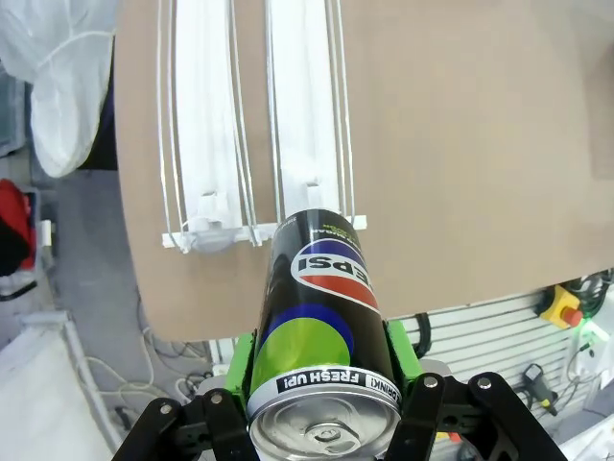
the black Pepsi can at x=321, y=336 depth (from camera) ... 11 cm
distance from camera to the spot at pixel x=118, y=299 ... 133 cm
distance camera to the spot at pixel x=498, y=351 ... 65 cm
range to the spot at pixel x=364, y=133 ... 40 cm
the spot at pixel x=381, y=400 camera depth ... 9 cm
range offset the spot at pixel x=171, y=352 behind the spot at pixel x=39, y=214 ... 30 cm
